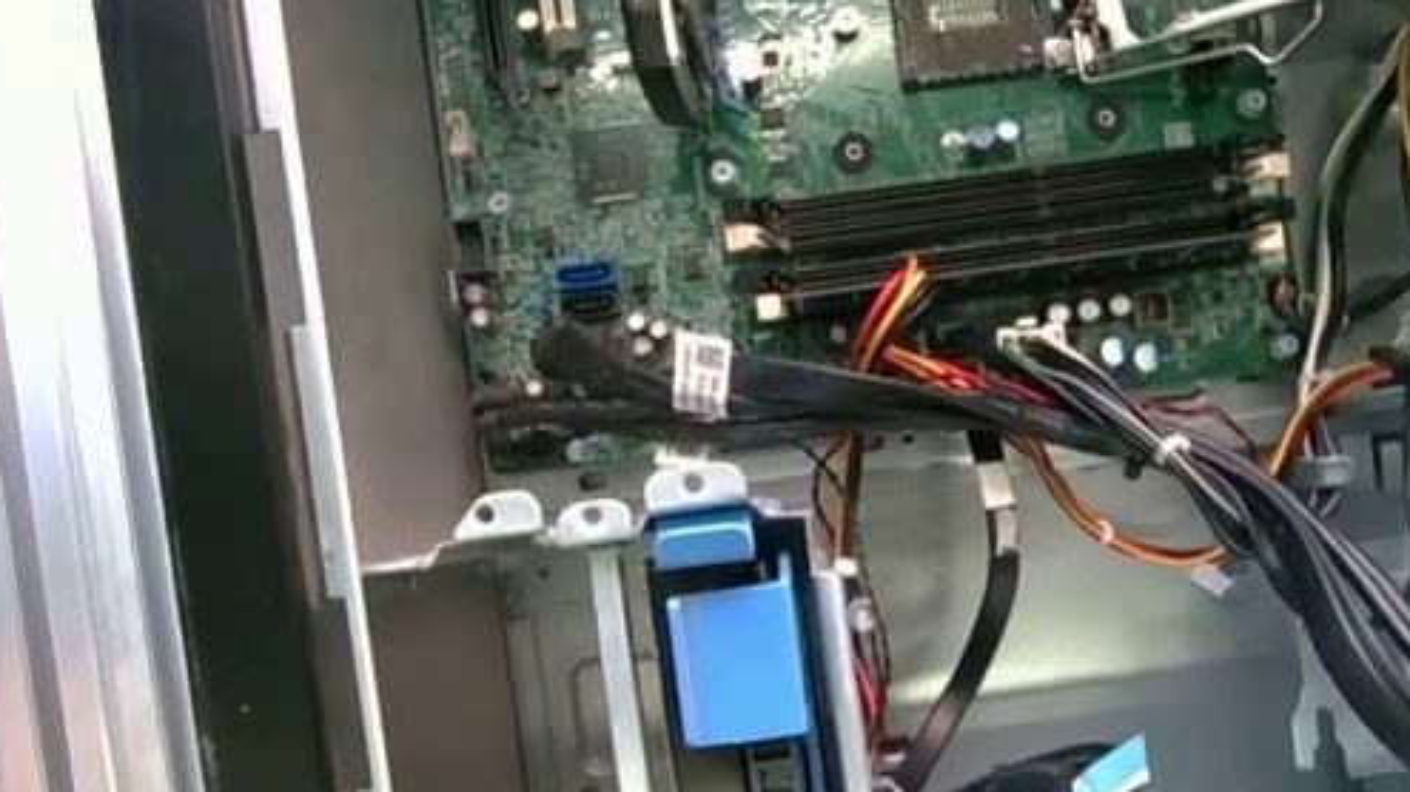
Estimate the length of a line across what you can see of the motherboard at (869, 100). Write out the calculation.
Real size ≈ 24.5 cm
Endpoints: (440, 107), (1272, 95)
Size in pixels = √((1272 - 440)² + (107 - 95)²) = 832 px
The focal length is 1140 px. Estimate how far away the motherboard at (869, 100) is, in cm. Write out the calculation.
Depth = focal length · real size / size in pixels = 1140 · 24.5 / 832 = 33.6 cm
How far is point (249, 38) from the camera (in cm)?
18.2
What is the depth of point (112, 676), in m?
0.352
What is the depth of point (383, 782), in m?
0.184
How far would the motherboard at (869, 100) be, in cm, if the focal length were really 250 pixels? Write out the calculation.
Depth = focal length · real size / size in pixels = 250 · 24.5 / 832 = 7.4 cm
